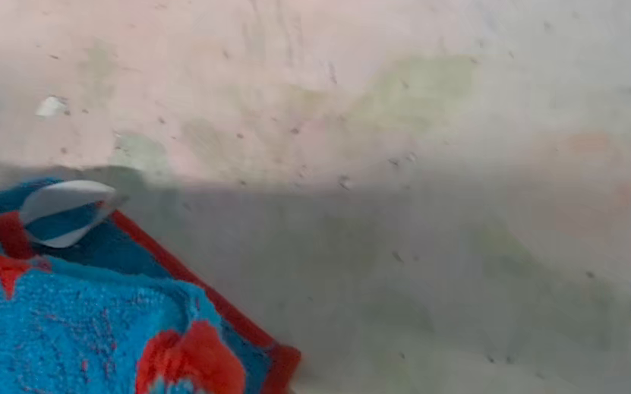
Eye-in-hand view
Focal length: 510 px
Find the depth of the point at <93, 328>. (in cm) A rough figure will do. 15
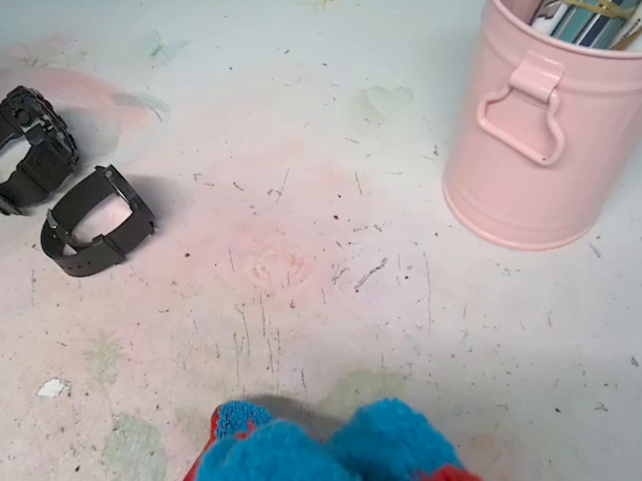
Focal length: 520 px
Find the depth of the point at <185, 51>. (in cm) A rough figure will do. 45
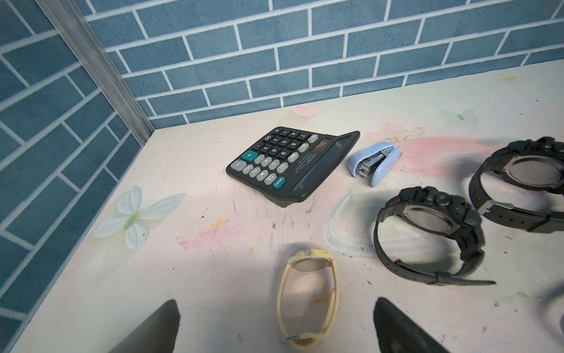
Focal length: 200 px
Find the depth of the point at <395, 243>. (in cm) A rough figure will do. 18
